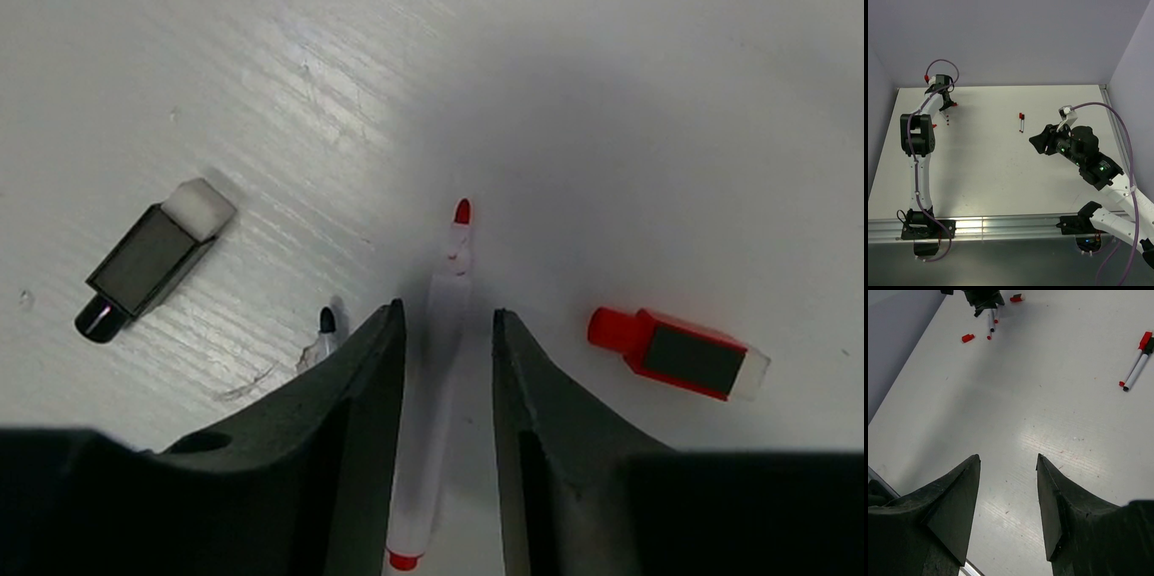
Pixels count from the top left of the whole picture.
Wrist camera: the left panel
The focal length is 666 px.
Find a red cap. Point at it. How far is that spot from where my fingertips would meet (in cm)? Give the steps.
Where the fingertips would meet: pixel (448, 322), depth ~ 14.9 cm
Red cap: pixel (682, 353), depth ~ 14.7 cm
Forward = object depth - fingertip depth = 14.7 - 14.9 = -0.2 cm
Right of the fingertips ~ 5.2 cm
Down from the fingertips ~ 0.7 cm
Distance = sqrt(forward**2 + right**2 + down**2) = sqrt((-0.2)**2 + 5.2**2 + 0.7**2) = 5.3 cm
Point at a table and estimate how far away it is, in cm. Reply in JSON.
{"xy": [698, 36], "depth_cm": 14.8}
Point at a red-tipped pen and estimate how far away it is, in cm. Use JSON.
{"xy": [444, 282], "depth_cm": 15.3}
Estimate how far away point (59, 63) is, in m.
0.142
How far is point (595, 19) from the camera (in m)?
0.146
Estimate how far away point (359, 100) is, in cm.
14.6
